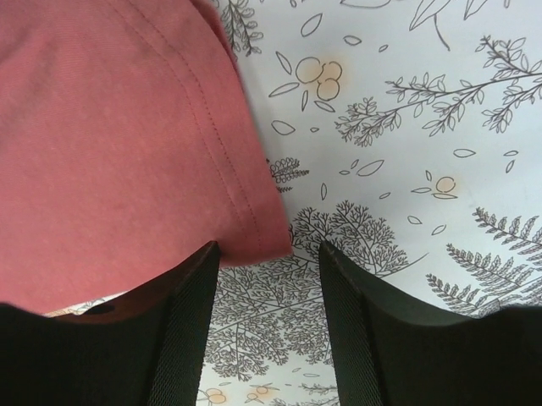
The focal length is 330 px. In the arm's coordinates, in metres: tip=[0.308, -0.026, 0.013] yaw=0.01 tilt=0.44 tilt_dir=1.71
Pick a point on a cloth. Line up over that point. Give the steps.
Cloth: pixel (132, 160)
Where the gripper would land: (268, 246)
Offset right in the picture ≈ -0.057 m
Offset up in the picture ≈ 0.040 m
Picture right, in the arm's axes = (cos(yaw), sin(yaw)) = (cos(0.01), sin(0.01)) = (1.000, 0.010)
Picture up, in the arm's axes = (-sin(yaw), cos(yaw)) = (-0.010, 1.000)
Move = offset right * picture right + offset up * picture up = -0.057 * (1.000, 0.010) + 0.040 * (-0.010, 1.000) = (-0.057, 0.039) m
Target = tip + move = (0.308, -0.026) + (-0.057, 0.039) = (0.251, 0.013) m
Distance to move = sqrt((-0.057)^2 + 0.039^2) = 0.069 m
Already lined up (within 0.02 m)? 0.069 >= 0.02, so no
